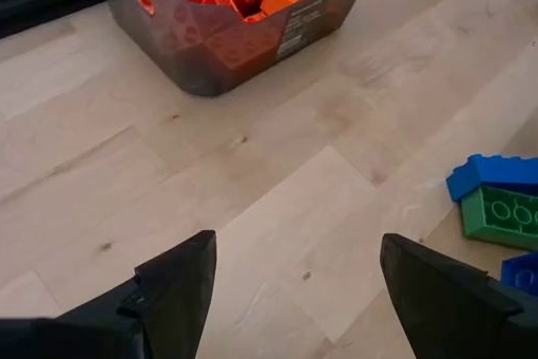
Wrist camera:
- How far do the fingertips need to slide left or right to match up with the green block located at (515, 220)?
A) 0.158 m left
B) 0.158 m right
- B
- What is the depth gap between the gripper fingertips and the blue block located at (526, 175), along the approach direction only?
A) 0.130 m
B) 0.071 m
- A
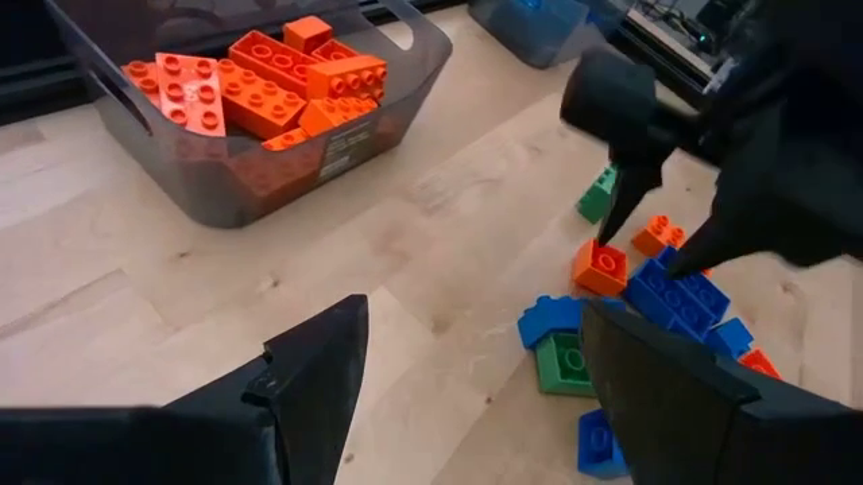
- How far do the fingertips need to slide left or right to match up with the green block located at (564, 379)?
A) 0.067 m left
B) 0.067 m right
- B
- What is the depth gap between the gripper fingertips and the bin located at (115, 33), along the approach direction only?
A) 0.116 m
B) 0.284 m
C) 0.182 m
- C
